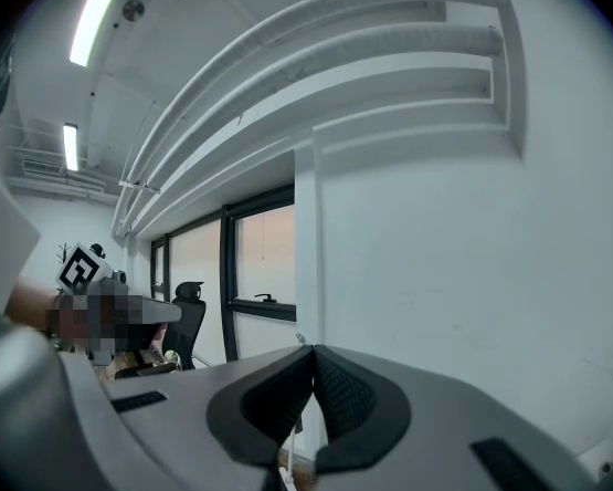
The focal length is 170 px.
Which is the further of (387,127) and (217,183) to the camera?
(217,183)

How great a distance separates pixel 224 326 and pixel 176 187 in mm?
1465

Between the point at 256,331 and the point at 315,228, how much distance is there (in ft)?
3.415

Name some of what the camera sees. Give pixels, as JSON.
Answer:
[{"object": "broom", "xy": [291, 486]}]

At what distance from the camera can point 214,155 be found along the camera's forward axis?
1108 mm

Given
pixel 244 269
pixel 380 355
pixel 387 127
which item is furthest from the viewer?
pixel 244 269

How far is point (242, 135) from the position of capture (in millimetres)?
953

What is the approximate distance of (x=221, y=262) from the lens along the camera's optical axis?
4.597ft

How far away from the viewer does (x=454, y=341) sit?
41.7 centimetres

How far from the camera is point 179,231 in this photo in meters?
2.097

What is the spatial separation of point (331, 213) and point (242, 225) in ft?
3.283

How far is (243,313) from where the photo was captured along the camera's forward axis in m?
1.329

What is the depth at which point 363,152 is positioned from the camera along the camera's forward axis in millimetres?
690

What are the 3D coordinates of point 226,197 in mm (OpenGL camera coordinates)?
(-669, 413, -1331)

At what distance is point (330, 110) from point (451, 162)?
0.656 meters

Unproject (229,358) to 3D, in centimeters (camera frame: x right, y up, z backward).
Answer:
(-72.8, -102.6, -126.1)

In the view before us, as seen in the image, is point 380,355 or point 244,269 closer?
point 380,355

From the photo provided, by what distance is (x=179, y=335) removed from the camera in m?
1.013
